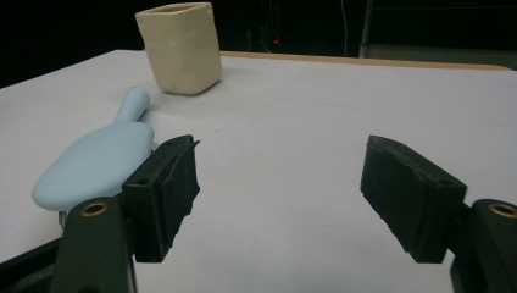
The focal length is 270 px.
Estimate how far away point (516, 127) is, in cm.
23.6
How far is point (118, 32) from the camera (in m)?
0.869
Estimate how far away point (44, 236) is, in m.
0.186
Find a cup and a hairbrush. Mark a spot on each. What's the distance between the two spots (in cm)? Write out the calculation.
Cup: pixel (182, 47), depth ≈ 32.6 cm
Hairbrush: pixel (98, 160), depth ≈ 18.2 cm
Gap in the image plane ≈ 13.3 cm
Depth gap = 32.6 - 18.2 = 14.4 cm
Distance = √(gap in the image plane² + depth gap²) = √(13.3² + 14.4²) = 19.6 cm
